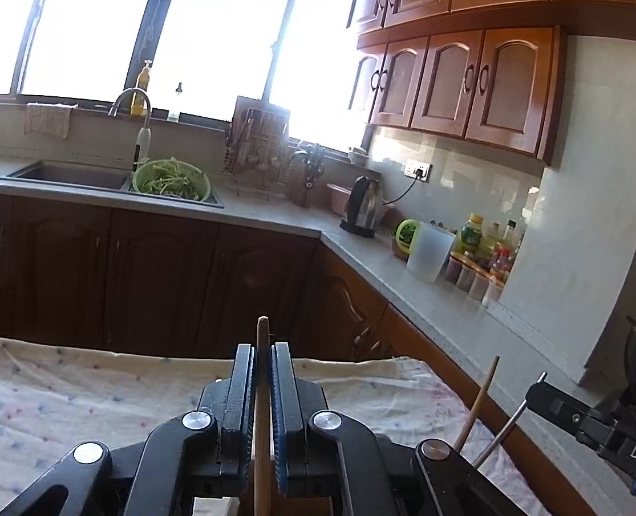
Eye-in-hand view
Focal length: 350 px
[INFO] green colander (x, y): [171, 179]
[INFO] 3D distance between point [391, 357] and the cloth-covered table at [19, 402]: 0.78m
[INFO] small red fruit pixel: not in frame
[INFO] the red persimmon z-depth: not visible
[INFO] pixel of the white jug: [431, 259]
